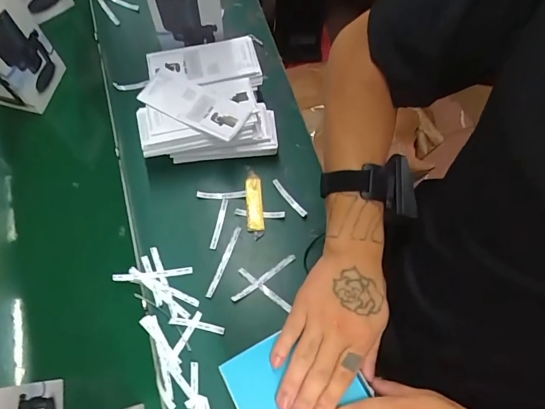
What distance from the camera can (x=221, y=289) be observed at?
2.014 ft

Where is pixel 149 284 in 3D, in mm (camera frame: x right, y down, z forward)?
(-198, 128, 609)

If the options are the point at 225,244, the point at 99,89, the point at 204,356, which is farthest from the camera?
the point at 99,89

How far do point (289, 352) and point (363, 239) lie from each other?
128 mm

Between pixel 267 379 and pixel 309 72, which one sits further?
pixel 309 72

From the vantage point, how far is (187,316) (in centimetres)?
59.4

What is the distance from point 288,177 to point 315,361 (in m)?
0.39

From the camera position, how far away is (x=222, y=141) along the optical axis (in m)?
0.62

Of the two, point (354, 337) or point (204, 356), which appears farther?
point (204, 356)

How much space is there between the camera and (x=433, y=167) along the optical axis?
3.073ft

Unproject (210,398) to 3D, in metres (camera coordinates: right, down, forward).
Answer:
(-0.091, 0.284, 0.558)

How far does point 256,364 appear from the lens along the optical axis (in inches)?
14.29

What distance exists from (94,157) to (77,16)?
0.31 metres

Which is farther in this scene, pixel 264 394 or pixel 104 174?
pixel 104 174

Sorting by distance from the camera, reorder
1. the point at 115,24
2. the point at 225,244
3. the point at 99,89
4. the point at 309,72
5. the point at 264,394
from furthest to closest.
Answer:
the point at 309,72 → the point at 99,89 → the point at 115,24 → the point at 225,244 → the point at 264,394

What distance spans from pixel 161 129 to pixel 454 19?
0.45 metres

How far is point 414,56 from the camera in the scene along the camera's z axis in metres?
0.34

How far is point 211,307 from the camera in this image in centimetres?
60.1

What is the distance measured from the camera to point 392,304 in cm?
42.9

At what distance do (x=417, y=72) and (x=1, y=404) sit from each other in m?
0.56

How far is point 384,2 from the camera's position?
357mm

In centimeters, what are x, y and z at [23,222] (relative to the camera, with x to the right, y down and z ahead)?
(-62.6, 4.5, 93.7)

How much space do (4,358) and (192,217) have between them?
4.712 feet
